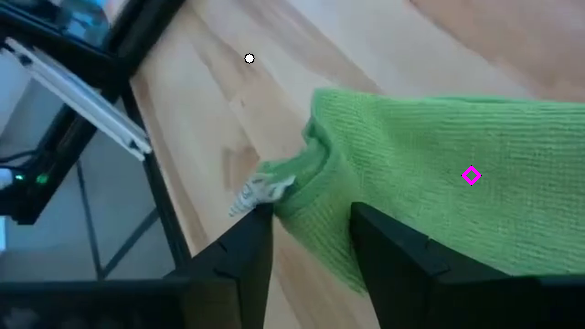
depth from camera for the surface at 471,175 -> 12.8 centimetres
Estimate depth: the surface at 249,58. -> 23.8 centimetres
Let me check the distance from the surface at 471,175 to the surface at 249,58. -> 18.1 centimetres
